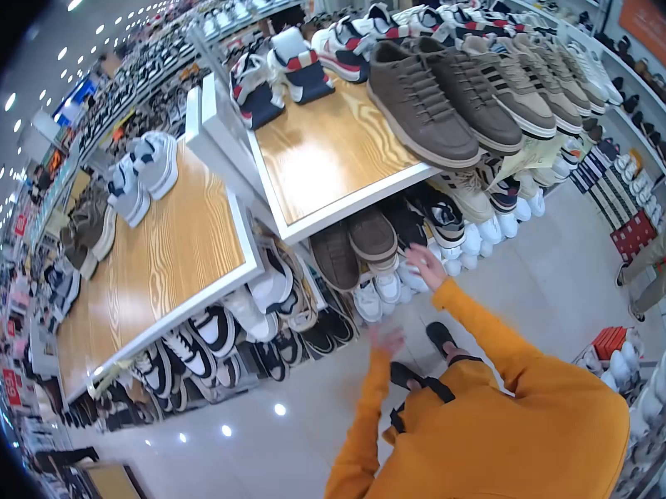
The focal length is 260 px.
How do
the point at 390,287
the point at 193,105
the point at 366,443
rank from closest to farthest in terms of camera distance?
the point at 193,105 < the point at 366,443 < the point at 390,287

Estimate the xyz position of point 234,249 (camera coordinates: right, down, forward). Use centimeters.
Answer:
(-15.8, 0.0, 38.8)

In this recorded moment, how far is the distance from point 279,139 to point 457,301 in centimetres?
46.0

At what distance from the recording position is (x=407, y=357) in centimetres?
129.7

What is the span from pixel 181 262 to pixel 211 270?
0.08 meters

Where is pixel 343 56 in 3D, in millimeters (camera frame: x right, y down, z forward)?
(10, -411, 427)

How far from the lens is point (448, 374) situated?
0.57 meters

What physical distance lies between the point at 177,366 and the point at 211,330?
34.0 cm

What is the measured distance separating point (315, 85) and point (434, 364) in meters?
1.38

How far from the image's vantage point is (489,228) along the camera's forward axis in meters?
0.94

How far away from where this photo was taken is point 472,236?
97.2cm

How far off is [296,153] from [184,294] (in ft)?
1.02

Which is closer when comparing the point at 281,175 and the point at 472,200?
the point at 281,175

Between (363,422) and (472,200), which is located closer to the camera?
(363,422)

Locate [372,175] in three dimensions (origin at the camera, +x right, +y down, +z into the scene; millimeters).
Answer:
(59, -112, 374)

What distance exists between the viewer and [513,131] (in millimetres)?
299

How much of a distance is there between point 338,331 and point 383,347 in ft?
1.56

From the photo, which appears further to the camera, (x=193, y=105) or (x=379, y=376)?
(x=379, y=376)

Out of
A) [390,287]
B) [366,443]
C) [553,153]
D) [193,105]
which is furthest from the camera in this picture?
[390,287]

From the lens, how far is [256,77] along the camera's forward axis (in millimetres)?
377

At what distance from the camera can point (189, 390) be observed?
956mm

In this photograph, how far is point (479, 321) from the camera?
401 mm

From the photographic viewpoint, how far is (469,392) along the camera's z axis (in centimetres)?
40.3
